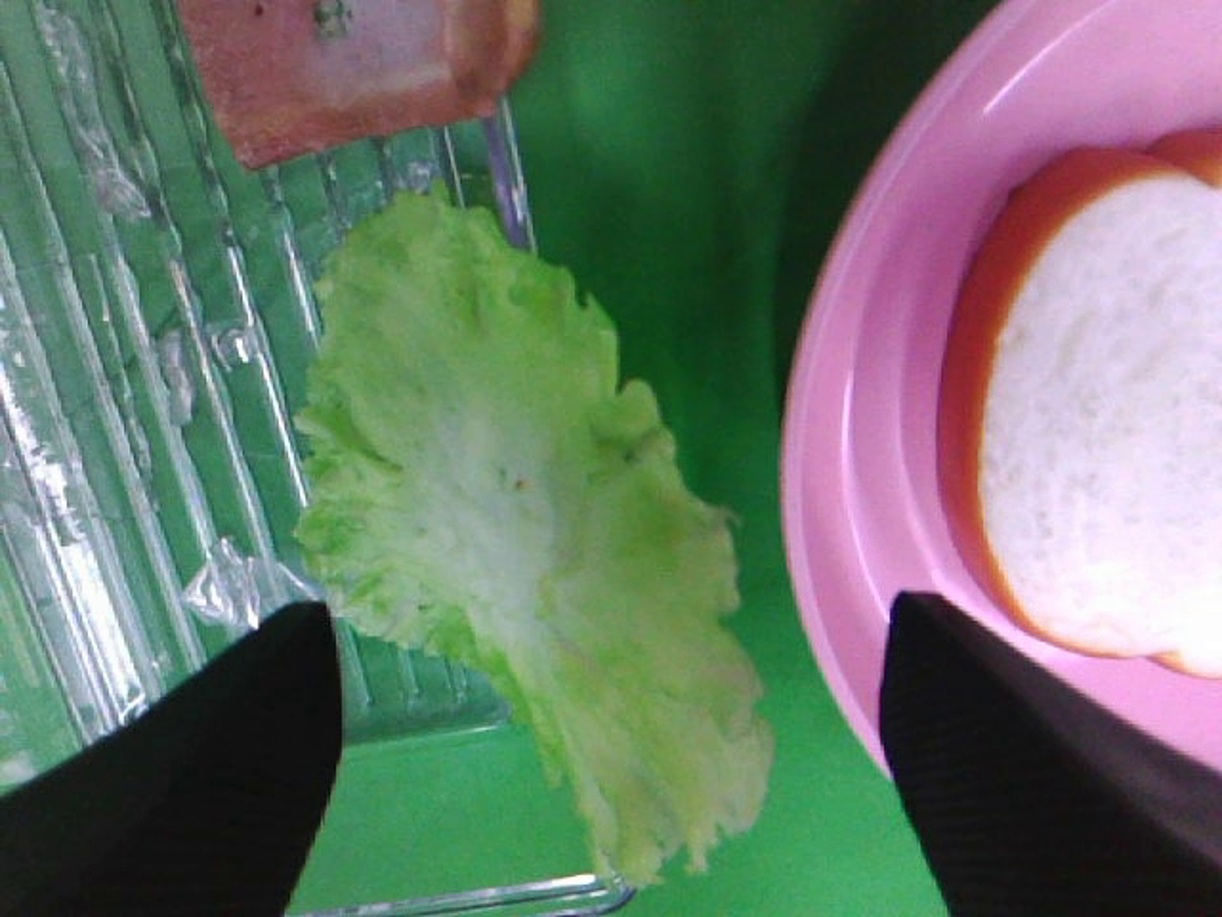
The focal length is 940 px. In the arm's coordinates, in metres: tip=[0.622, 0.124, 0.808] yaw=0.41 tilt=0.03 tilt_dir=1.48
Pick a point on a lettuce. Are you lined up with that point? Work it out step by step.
Lettuce: pixel (503, 520)
Spot straight below the gripper: (604, 613)
Gap right in the picture ≈ -0.016 m
Gap up in the picture ≈ 0.001 m
Picture right, in the arm's axes = (cos(yaw), sin(yaw)) = (cos(0.41), sin(0.41)) = (0.917, 0.399)
Picture up, in the arm's axes = (-sin(yaw), cos(yaw)) = (-0.399, 0.917)
Move = gap right · picture right + gap up · picture up = -0.016 · (0.917, 0.399) + 0.001 · (-0.399, 0.917) = (-0.015, -0.005) m
New position = tip + move = (0.622, 0.124) + (-0.015, -0.005) = (0.607, 0.119) m
Length of the move = √((-0.015)² + (-0.005)²) = 0.016 m
Lined up (within 0.02 m)? 0.016 < 0.02, so yes
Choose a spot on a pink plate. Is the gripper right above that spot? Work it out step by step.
Pink plate: pixel (1054, 75)
Spot straight below the gripper: (604, 613)
Gap right in the picture ≈ 0.076 m
Gap up in the picture ≈ 0.073 m
Picture right, in the arm's axes = (cos(yaw), sin(yaw)) = (cos(0.41), sin(0.41)) = (0.917, 0.399)
Picture up, in the arm's axes = (-sin(yaw), cos(yaw)) = (-0.399, 0.917)
Move = gap right · picture right + gap up · picture up = 0.076 · (0.917, 0.399) + 0.073 · (-0.399, 0.917) = (0.041, 0.097) m
New position = tip + move = (0.622, 0.124) + (0.041, 0.097) = (0.663, 0.221) m
Length of the move = √(0.041² + 0.097²) = 0.105 m
Lined up (within 0.02 m)? 0.105 ≥ 0.02, so no
